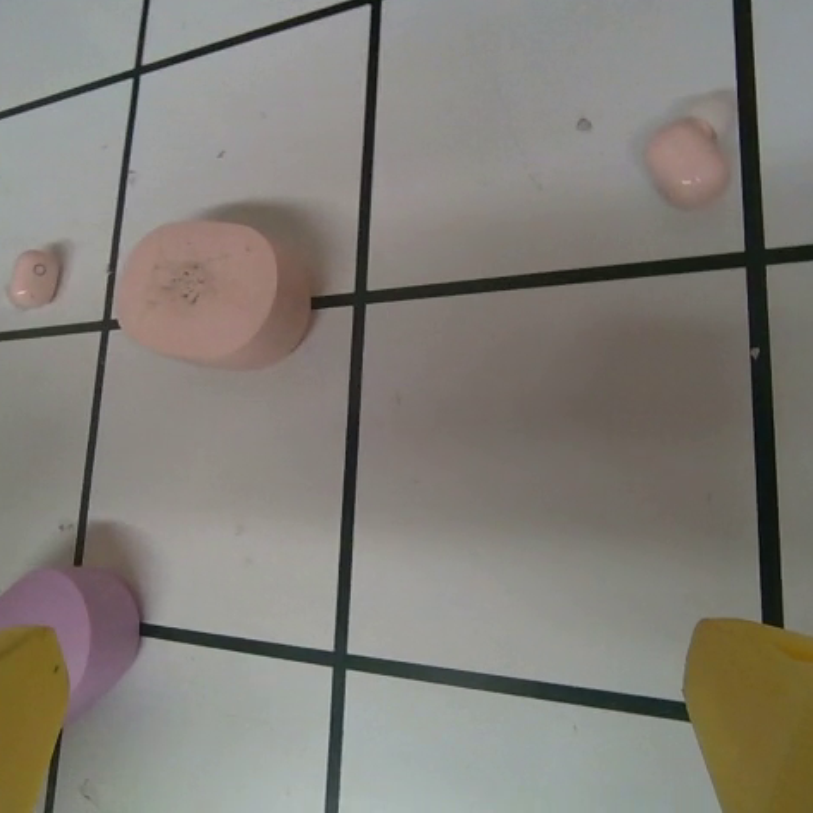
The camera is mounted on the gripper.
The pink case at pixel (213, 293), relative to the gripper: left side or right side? Left
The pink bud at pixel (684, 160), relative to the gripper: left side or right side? Right
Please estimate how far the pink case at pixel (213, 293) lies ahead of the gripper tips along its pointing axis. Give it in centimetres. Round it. Roughly 11 cm
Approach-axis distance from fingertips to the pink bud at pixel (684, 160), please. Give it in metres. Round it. Roughly 0.09 m
